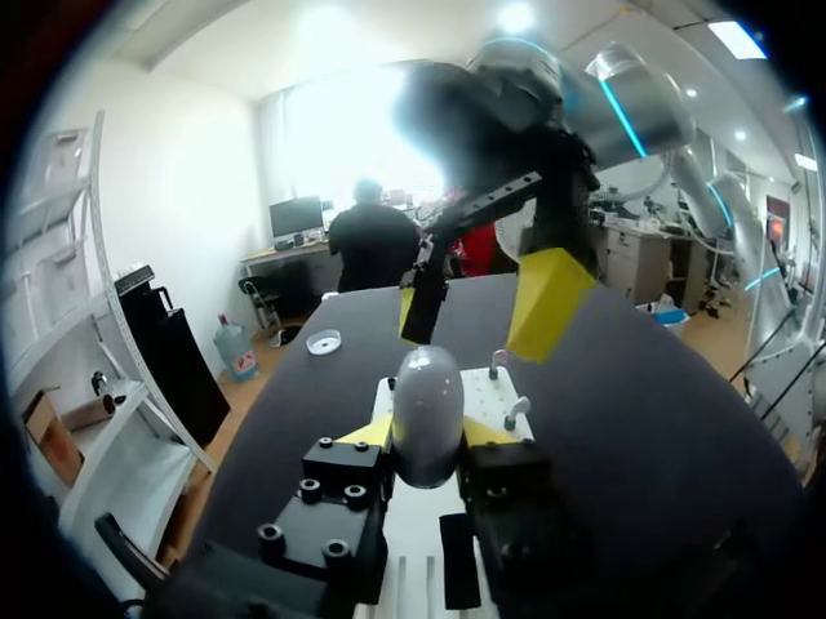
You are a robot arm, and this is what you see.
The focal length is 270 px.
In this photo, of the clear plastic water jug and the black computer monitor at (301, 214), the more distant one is the black computer monitor.
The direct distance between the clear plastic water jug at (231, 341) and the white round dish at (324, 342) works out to 1528 mm.
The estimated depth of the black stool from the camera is 1929 mm.
